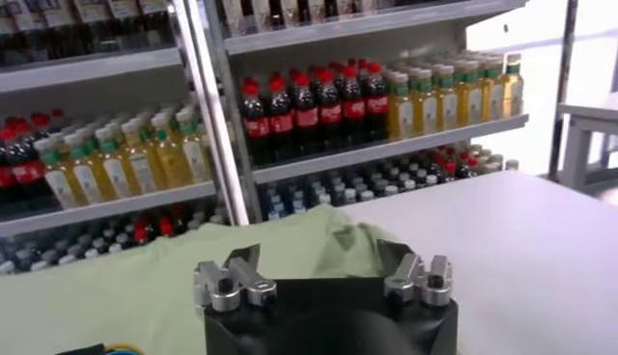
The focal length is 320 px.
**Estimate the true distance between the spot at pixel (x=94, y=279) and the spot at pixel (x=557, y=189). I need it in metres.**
approximately 0.61 m

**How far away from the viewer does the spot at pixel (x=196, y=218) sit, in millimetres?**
approximately 1056 mm

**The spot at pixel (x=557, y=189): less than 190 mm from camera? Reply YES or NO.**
NO

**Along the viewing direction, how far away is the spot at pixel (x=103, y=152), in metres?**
approximately 0.87 m

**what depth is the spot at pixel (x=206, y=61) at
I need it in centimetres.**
approximately 72 cm

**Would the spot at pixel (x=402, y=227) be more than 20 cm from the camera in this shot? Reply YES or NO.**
YES

